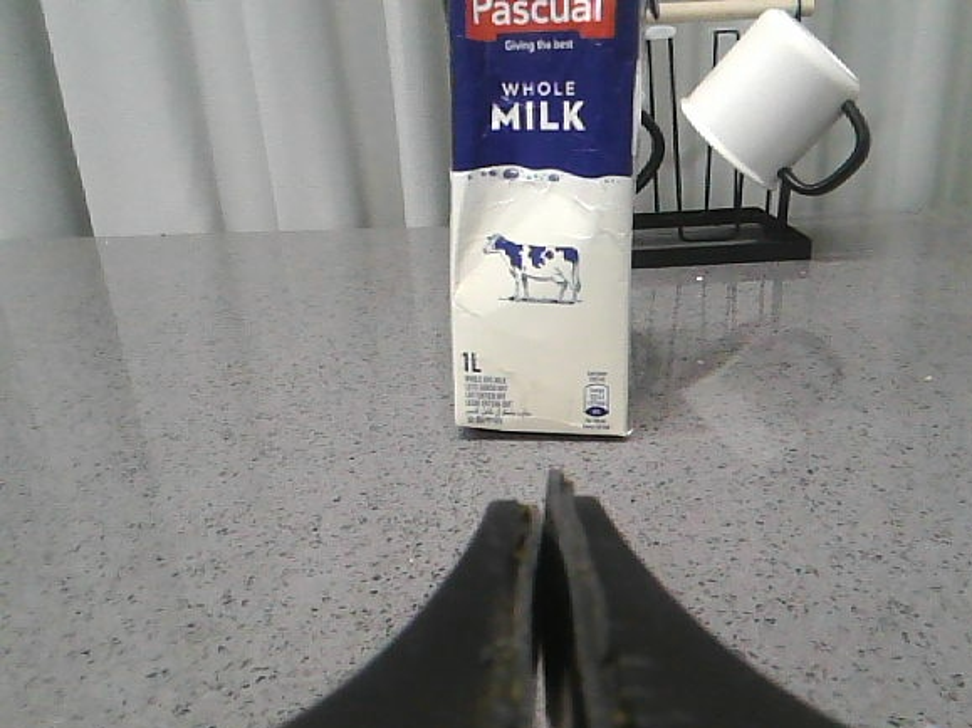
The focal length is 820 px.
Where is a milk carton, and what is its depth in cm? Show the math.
Position in the image: (541, 218)
Opposite edges: (449, 218), (632, 218)
Apparent size = 632 - 449 = 183 px
Real size ≈ 7.1 cm
Distance = focal length · real size / apparent size = 820 · 7.1 / 183 = 31.8 cm
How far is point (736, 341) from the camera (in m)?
0.457
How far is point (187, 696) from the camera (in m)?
0.223
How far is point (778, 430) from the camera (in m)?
0.352
